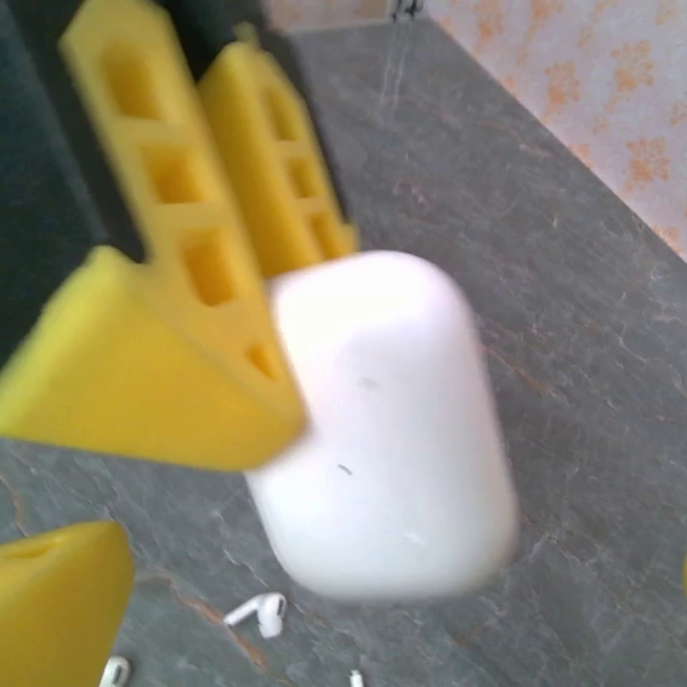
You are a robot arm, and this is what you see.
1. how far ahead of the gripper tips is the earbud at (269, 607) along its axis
approx. 14.0 centimetres
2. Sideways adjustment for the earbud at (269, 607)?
7.6 centimetres left
